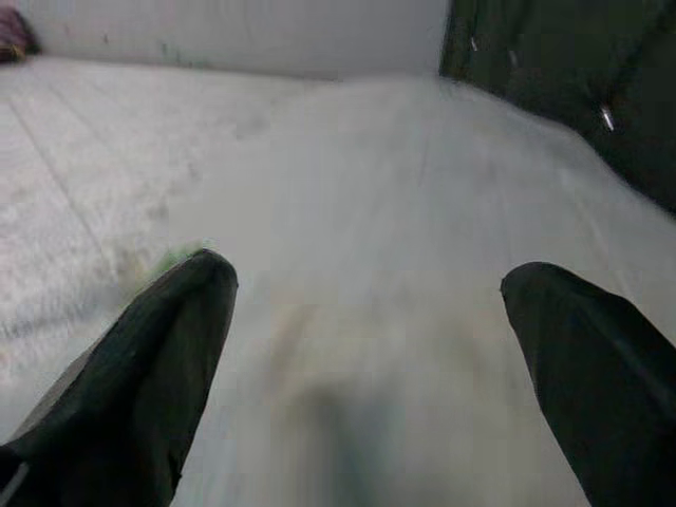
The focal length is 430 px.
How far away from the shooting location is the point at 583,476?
0.077 meters

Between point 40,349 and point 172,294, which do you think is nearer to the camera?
point 172,294

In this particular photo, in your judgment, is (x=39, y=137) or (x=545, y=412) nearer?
(x=545, y=412)

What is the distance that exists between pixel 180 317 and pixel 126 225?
1.566 feet

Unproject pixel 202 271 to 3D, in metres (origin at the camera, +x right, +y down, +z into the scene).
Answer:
(-0.028, 0.004, 0.088)

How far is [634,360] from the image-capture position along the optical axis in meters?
0.064

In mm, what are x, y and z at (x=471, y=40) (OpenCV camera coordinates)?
(261, -416, 849)

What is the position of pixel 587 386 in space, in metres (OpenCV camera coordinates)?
(0.042, 0.023, 0.073)

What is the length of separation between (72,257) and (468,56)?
0.784 meters

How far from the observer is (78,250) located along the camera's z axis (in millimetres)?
442

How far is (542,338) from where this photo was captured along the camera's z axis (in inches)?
3.50

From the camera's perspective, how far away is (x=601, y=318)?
2.85 inches

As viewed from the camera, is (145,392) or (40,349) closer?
(145,392)

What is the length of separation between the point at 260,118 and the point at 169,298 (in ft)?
2.859

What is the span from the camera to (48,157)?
25.63 inches

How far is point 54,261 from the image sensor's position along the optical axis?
424mm

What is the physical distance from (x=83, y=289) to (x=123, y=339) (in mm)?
381

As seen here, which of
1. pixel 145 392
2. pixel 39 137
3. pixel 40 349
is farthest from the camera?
pixel 39 137

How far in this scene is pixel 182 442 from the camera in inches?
2.98

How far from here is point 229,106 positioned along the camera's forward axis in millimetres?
966

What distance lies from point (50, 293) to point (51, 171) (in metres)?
0.311

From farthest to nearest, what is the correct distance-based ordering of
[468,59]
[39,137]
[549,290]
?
[468,59], [39,137], [549,290]
